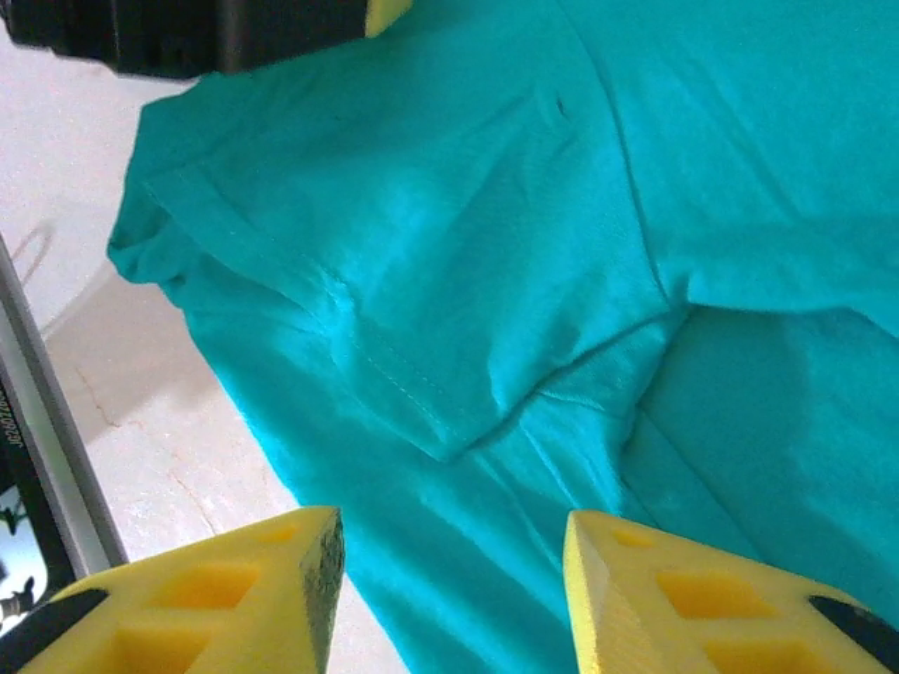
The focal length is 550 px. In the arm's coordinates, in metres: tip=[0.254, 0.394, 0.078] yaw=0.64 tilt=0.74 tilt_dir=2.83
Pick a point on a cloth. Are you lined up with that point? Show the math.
Cloth: at (510, 266)
Where the gripper would land, going straight down: (554, 489)
Error right in the picture ≈ -0.011 m
Error up in the picture ≈ 0.059 m
Picture right, in the arm's axes = (cos(yaw), sin(yaw)) = (cos(0.64), sin(0.64)) = (0.802, 0.597)
Picture up, in the arm's axes = (-sin(yaw), cos(yaw)) = (-0.597, 0.802)
Move = error right × picture right + error up × picture up = -0.011 × (0.802, 0.597) + 0.059 × (-0.597, 0.802) = (-0.044, 0.041) m
Goal = tip + move = (0.254, 0.394) + (-0.044, 0.041) = (0.210, 0.435) m
Distance to move = √((-0.044)² + 0.041²) = 0.060 m
Lined up (within 0.02 m)? 0.060 ≥ 0.02, so no
